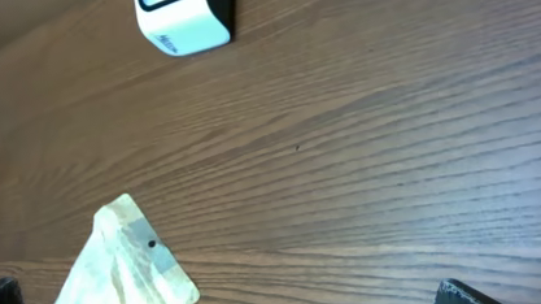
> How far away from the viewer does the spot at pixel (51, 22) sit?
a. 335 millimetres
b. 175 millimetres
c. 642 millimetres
c
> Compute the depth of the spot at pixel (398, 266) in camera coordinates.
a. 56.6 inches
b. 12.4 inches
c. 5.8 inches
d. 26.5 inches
b
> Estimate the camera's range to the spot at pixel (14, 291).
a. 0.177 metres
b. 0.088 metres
b
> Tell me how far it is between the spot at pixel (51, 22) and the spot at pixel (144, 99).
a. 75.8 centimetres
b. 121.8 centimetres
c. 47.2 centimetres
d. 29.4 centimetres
d
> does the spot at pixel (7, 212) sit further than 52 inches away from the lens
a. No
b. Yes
a
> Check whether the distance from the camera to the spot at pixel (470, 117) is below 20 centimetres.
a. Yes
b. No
b
